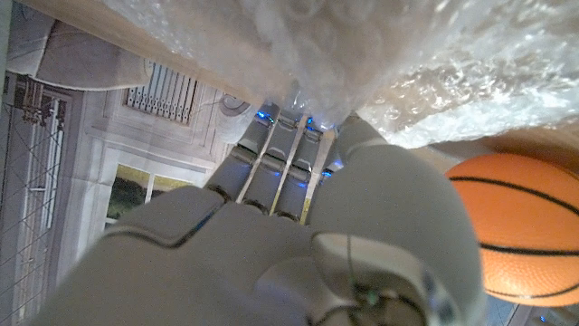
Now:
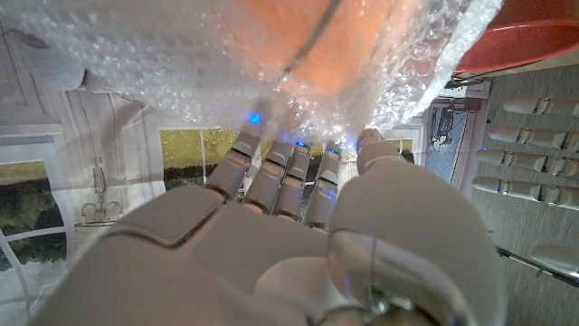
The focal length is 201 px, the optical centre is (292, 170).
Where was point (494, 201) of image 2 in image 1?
out of view
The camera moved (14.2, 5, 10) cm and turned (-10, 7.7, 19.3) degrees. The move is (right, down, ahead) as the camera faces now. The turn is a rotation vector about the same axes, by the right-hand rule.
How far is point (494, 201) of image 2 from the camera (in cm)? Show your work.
In image 1: out of view, so can't triangulate
Estimated depth ≈ 138.7 cm
